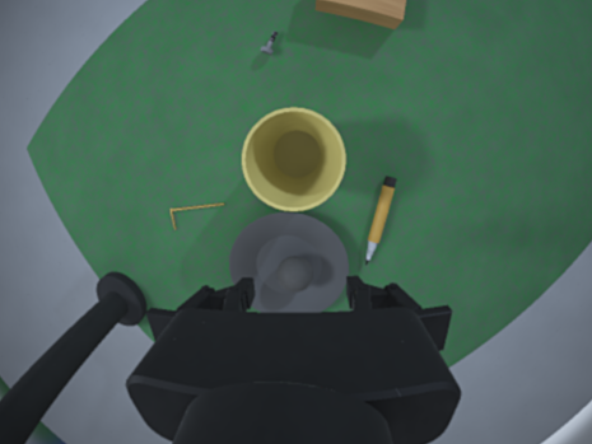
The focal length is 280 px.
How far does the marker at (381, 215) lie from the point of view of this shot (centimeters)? Estimated at 32 centimeters.
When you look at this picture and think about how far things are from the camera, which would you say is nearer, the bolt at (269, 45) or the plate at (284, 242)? The bolt is the nearer one.
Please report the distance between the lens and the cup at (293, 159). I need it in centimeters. Approximately 31 centimeters.
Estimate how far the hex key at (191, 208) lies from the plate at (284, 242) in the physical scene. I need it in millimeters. I get 123 millimeters.
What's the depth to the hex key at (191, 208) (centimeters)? That's 33 centimeters.
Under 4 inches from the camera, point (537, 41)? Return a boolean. False
